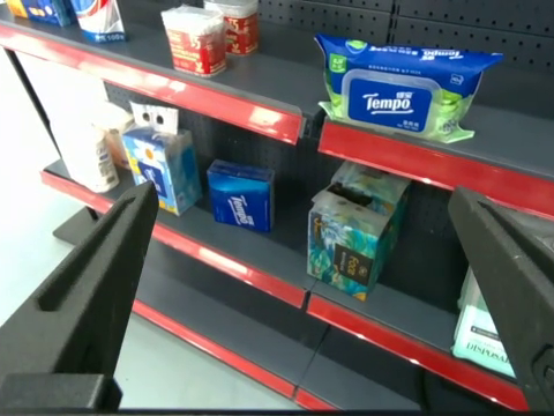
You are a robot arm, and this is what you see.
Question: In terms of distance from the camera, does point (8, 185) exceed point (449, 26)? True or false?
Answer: True

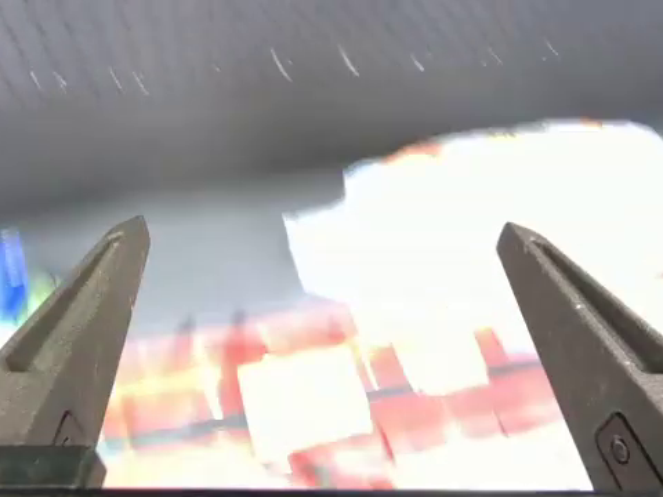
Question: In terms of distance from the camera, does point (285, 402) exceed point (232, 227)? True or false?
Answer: False

